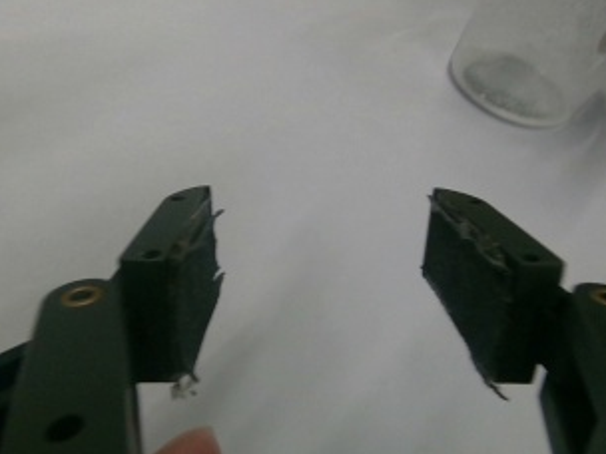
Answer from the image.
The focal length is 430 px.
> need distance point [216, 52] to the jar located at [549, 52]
16.8 cm
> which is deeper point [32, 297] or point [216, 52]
Point [216, 52]
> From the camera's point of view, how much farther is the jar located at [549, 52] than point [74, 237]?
6.2 cm
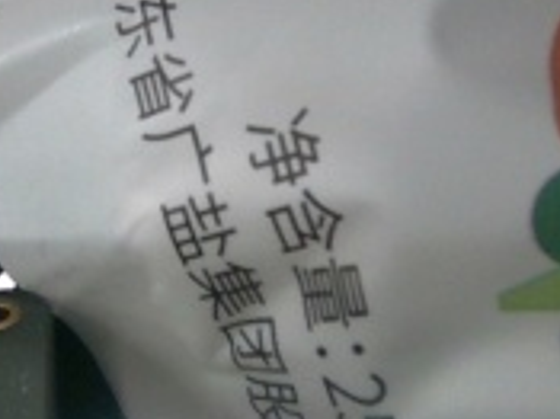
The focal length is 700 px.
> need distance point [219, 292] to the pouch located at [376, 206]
1.8 cm
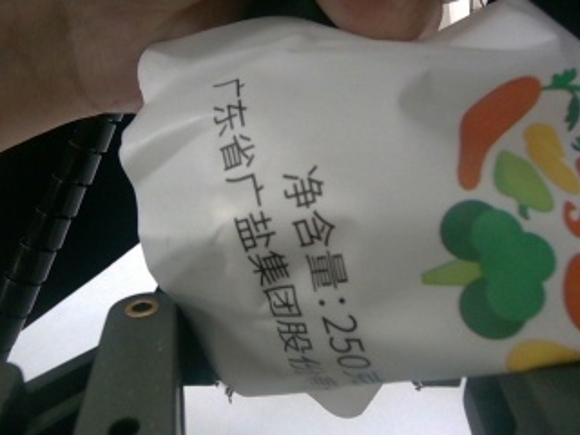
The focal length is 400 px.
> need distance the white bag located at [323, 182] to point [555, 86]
4.3 cm
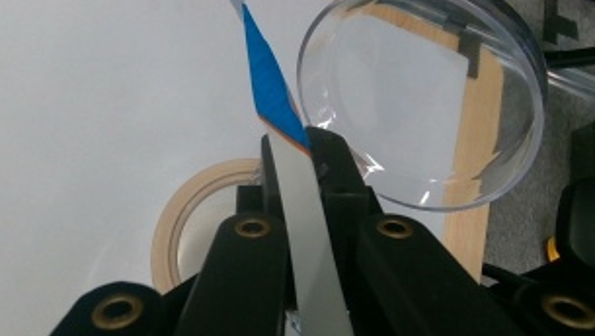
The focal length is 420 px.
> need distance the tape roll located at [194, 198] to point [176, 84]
14.0 cm
